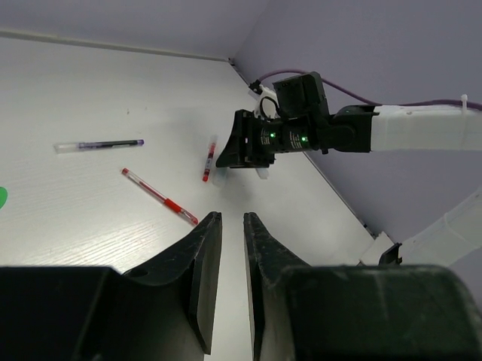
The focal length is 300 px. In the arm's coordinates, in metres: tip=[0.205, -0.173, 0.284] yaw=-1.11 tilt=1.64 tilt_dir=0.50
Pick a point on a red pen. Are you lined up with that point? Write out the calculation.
Red pen: pixel (126, 172)
Spot straight below the gripper: (106, 350)
Offset right in the image ~ -0.048 m (as if seen from straight overhead; perspective puts the point's pixel right of the landing spot)
Offset up in the image ~ 0.250 m
Image right, in the arm's axes = (cos(yaw), sin(yaw)) = (cos(-1.11), sin(-1.11)) = (0.445, -0.896)
Image up, in the arm's axes = (-sin(yaw), cos(yaw)) = (0.896, 0.445)
Move = offset right * image right + offset up * image up = -0.048 * (0.445, -0.896) + 0.250 * (0.896, 0.445) = (0.203, 0.154) m
Target = tip + move = (0.205, -0.173) + (0.203, 0.154) = (0.408, -0.019) m
Distance to move = sqrt(0.203**2 + 0.154**2) = 0.255 m
Lined up (within 0.02 m)? 0.255 >= 0.02, so no
